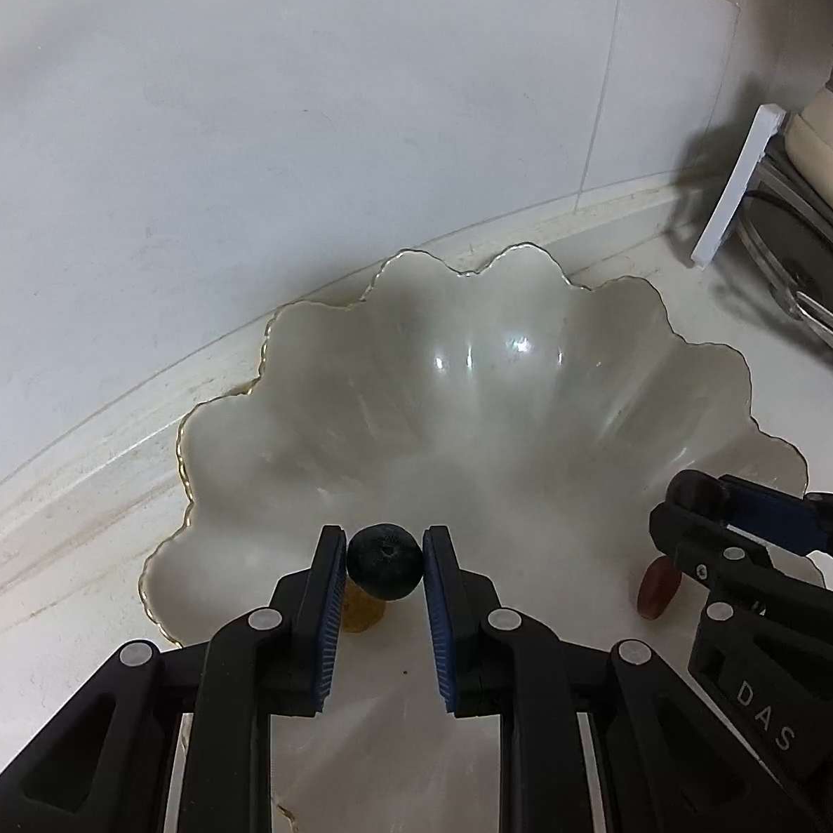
Prompt: is the blueberry at (382, 555) over 2.1 inches wide
Response: no

Prompt: Seen from the camera, which is farther off, the scalloped white bowl or the blueberry at (382, 555)?
Response: scalloped white bowl

